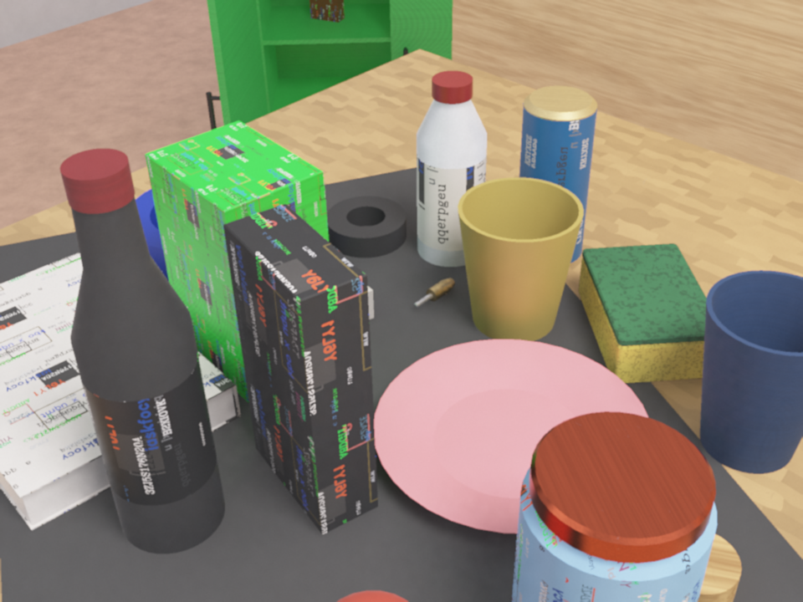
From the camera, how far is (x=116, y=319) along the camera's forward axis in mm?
469

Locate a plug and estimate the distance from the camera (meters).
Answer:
[437,291], 0.741 meters

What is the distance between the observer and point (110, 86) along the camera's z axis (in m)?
3.103

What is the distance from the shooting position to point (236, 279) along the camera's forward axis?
53.8 cm

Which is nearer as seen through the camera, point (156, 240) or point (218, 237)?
point (218, 237)

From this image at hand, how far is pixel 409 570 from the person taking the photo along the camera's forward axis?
54.5cm

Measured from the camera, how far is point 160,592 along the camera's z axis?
53.7 cm

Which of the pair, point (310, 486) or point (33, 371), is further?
point (33, 371)

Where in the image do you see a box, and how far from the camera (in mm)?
[306, 362], 490 mm

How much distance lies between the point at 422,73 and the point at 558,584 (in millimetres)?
761

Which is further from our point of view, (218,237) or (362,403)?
(218,237)

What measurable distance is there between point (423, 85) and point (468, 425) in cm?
53.0

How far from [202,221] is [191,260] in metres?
0.045

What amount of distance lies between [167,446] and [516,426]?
22.6cm

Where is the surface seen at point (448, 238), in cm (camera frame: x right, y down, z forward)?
(3.7, -4.8, 76.7)

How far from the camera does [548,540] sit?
0.420m

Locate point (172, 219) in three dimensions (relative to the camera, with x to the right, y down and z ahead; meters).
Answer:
(-0.146, -0.052, 0.632)

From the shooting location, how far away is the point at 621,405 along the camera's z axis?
2.062ft

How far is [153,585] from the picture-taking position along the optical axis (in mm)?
540
